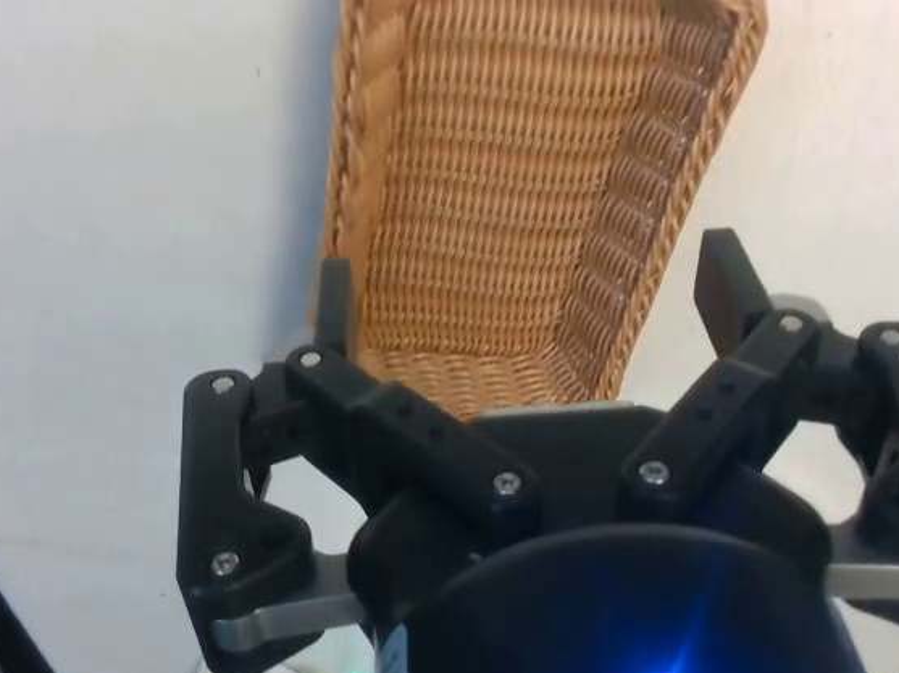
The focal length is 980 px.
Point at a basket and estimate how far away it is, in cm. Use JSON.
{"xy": [522, 144], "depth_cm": 53.6}
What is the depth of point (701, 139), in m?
0.48
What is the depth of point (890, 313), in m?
0.65
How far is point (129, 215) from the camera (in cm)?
56.3
